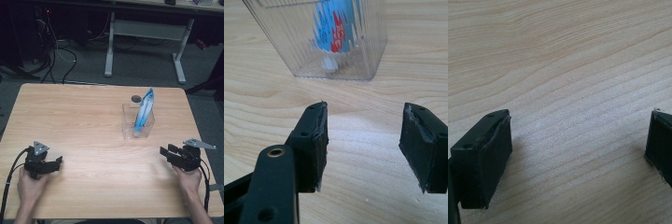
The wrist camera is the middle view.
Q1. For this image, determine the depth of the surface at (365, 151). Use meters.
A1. 0.160

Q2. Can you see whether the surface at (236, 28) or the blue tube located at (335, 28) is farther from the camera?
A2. surface at (236, 28)

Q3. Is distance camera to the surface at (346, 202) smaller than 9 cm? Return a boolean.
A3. false

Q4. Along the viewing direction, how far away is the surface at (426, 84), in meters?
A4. 0.183

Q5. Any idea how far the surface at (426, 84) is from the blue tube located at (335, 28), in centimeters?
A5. 9.6

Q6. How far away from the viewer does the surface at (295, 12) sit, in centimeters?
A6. 16.5

